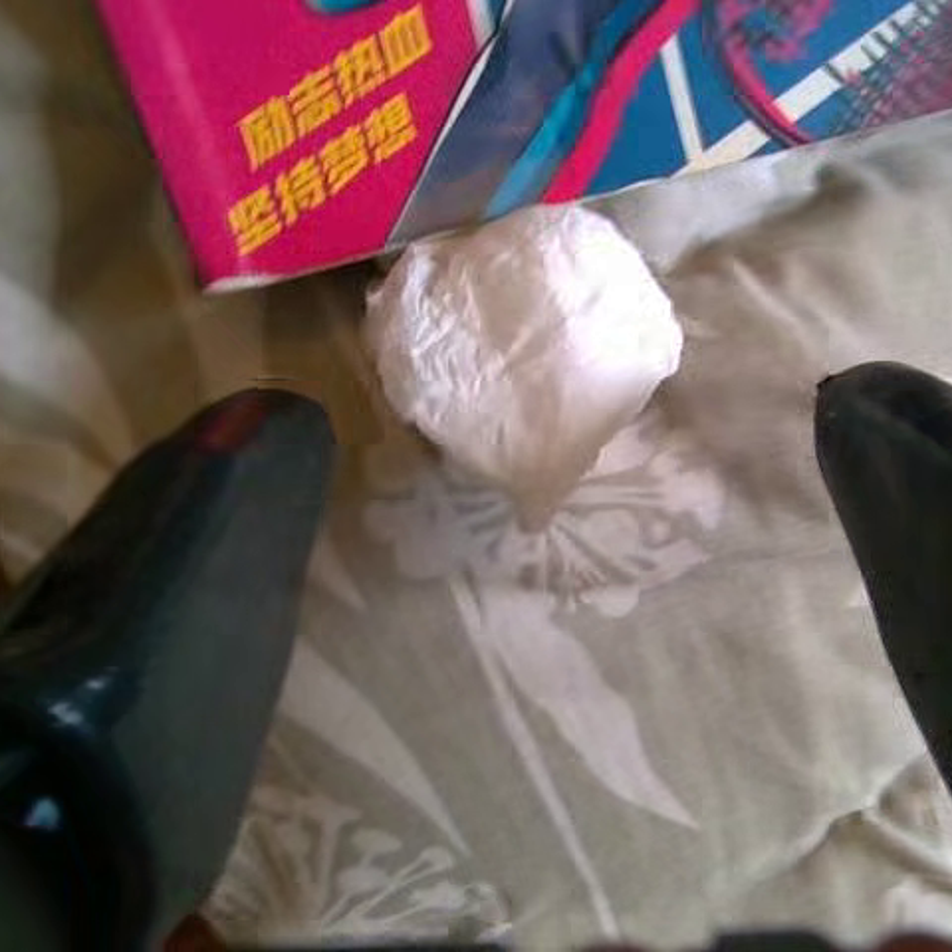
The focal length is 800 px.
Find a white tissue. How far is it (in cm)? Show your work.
Position in the image: (524, 336)
Endpoints: (431, 437), (615, 229)
Apparent size = sqrt((615 - 431)^2 + (437 - 229)^2) = 278 px
Physical size: about 3.7 cm
Depth = focal length * physical size / apparent size = 800 * 3.7 / 278 = 10.6 cm
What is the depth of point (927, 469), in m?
0.076
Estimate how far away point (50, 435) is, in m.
0.131
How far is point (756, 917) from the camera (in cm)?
17.6
